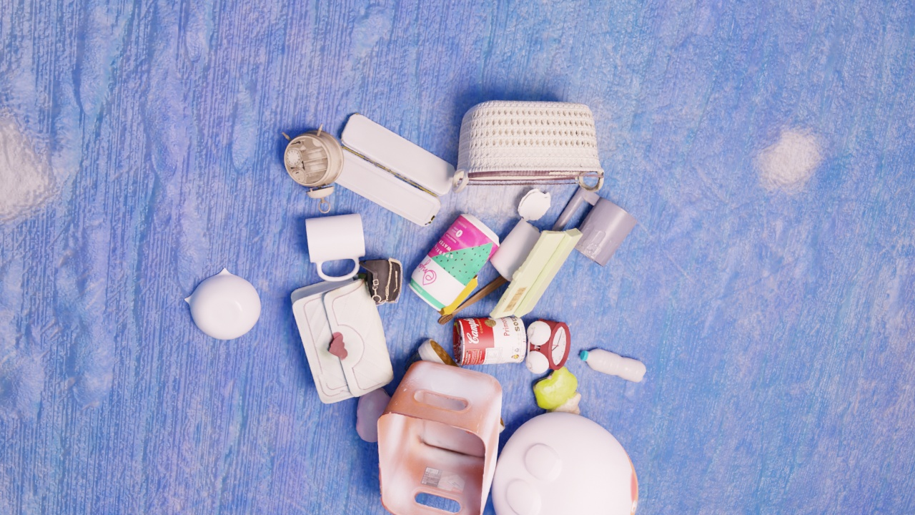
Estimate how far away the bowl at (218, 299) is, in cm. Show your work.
Opposite edges: (201, 282), (249, 330)
Real size ≈ 11.6 cm
Size in pixels = sqrt((249 - 201)^2 + (330 - 282)^2) = 68 px
Focal length ≈ 660 px
Depth = focal length * real size / size in pixels = 660 * 11.6 / 68 = 112.6 cm
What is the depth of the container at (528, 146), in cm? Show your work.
Opposite edges: (458, 147), (597, 146)
Real size ≈ 23.3 cm
Size in pixels = sqrt((597 - 458)^2 + (147 - 146)^2) = 139 px
Depth = focal length * real size / size in pixels = 660 * 23.3 / 139 = 110.6 cm
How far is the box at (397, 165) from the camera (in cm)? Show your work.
Opposite edges: (346, 122), (449, 191)
Real size ≈ 21.3 cm
Size in pixels = sqrt((449 - 346)^2 + (191 - 122)^2) = 124 px
Depth = focal length * real size / size in pixels = 660 * 21.3 / 124 = 113.4 cm
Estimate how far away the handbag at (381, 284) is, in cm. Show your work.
Opposite edges: (381, 258), (381, 304)
Real size ≈ 7.9 cm
Size in pixels = 304 - 258 = 46 px
Depth = focal length * real size / size in pixels = 660 * 7.9 / 46 = 113.3 cm
